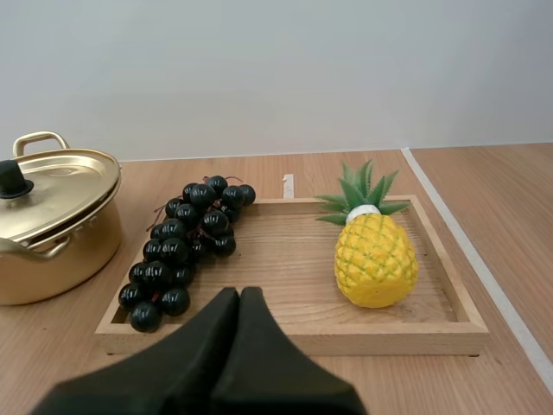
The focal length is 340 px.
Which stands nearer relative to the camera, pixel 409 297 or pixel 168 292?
pixel 168 292

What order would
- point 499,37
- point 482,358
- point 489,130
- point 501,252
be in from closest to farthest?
point 482,358, point 501,252, point 499,37, point 489,130

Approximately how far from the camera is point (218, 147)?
0.479 m

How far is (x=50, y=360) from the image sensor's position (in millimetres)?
240

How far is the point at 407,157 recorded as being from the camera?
1.484 feet

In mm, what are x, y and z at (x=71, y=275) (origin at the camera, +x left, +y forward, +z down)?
(176, 281, 55)

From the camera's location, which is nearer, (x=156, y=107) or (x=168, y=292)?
(x=168, y=292)

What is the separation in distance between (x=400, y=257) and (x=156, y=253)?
0.579 feet

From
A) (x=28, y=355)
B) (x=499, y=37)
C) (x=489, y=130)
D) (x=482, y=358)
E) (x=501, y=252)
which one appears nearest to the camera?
(x=482, y=358)

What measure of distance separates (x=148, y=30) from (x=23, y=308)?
319 millimetres

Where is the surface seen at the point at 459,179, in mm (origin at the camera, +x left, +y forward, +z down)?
(-217, 400, -38)

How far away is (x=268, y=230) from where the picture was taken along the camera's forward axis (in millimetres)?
331

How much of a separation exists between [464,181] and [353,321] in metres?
0.255

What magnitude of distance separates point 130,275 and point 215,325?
0.190 metres

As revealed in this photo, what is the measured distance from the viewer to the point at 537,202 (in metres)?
0.354

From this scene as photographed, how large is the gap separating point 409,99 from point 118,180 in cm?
36.0

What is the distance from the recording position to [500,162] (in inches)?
16.84

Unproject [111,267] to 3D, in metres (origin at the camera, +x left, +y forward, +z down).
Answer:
(0.159, 0.315, 0.054)

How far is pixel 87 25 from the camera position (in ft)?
1.271

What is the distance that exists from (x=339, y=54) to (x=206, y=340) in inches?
15.81

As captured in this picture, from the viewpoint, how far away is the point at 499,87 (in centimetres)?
41.9

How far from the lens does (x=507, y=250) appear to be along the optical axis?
11.82 inches

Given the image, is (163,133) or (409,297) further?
(163,133)
